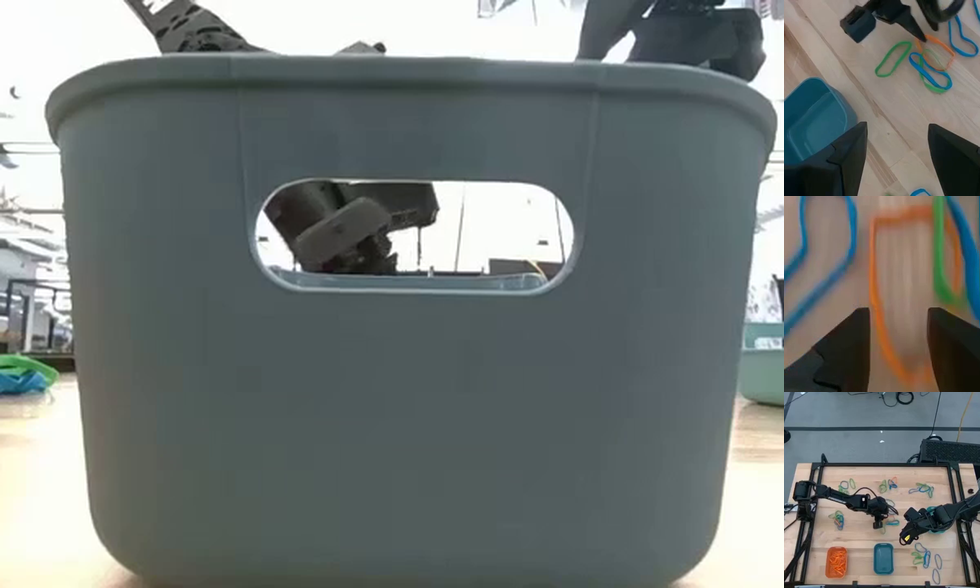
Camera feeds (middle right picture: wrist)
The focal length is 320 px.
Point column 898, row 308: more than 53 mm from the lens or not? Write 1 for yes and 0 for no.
1
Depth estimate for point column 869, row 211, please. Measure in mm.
Point column 869, row 211 lies at roughly 135 mm from the camera.
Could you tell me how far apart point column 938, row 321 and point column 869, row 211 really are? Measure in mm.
Straight-line distance, point column 938, row 321 to point column 869, row 211: 61 mm.
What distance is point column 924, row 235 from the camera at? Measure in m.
Relative to the camera, point column 924, row 235 sits at a depth of 0.135 m.
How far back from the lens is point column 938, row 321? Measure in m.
The distance between the lens and point column 938, row 321 is 0.100 m.
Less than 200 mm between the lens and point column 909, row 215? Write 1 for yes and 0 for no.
1
